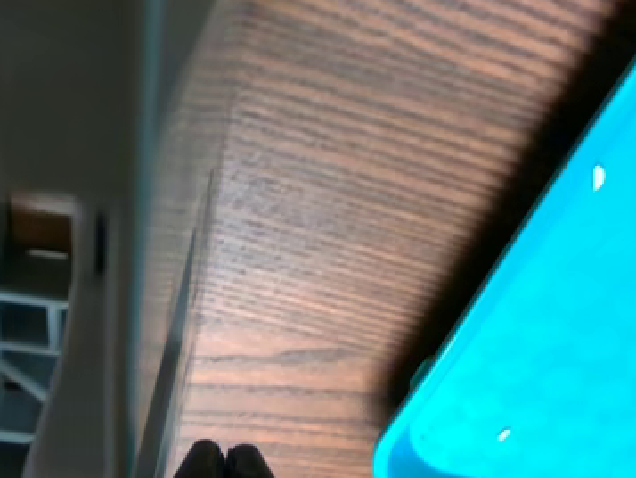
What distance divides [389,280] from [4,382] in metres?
0.122

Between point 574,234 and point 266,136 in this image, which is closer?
point 266,136

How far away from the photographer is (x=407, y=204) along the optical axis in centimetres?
15.7

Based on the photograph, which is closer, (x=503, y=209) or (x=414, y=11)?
(x=414, y=11)

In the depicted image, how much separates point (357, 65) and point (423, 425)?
0.427ft

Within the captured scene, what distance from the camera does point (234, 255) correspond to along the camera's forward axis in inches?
6.38

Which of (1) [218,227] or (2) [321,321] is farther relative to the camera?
(2) [321,321]

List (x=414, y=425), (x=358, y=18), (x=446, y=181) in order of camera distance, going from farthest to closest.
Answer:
(x=414, y=425)
(x=446, y=181)
(x=358, y=18)

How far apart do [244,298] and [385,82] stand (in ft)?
0.240

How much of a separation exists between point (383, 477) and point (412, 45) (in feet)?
0.460

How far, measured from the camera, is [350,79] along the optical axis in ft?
0.444

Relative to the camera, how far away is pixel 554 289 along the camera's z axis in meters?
0.174

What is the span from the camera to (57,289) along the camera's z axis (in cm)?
14.2

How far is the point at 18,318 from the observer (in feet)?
0.484

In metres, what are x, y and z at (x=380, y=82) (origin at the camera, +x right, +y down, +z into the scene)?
(0.014, -0.035, 0.137)

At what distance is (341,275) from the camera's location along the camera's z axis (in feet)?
0.554

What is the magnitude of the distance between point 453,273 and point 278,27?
0.279 feet

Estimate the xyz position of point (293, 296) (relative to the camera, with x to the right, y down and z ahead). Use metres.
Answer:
(-0.008, 0.017, 0.172)

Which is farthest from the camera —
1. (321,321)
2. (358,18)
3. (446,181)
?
(321,321)

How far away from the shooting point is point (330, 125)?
0.464 feet

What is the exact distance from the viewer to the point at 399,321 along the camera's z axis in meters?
0.181

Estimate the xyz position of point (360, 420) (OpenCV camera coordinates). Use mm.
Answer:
(15, 65, 209)
